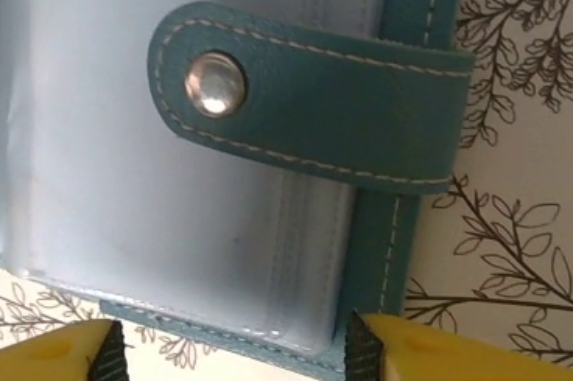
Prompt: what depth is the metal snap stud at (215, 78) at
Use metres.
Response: 0.095

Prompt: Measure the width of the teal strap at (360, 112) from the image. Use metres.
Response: 0.022

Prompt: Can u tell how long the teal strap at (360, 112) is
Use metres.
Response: 0.049

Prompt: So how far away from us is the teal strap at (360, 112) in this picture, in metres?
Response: 0.089

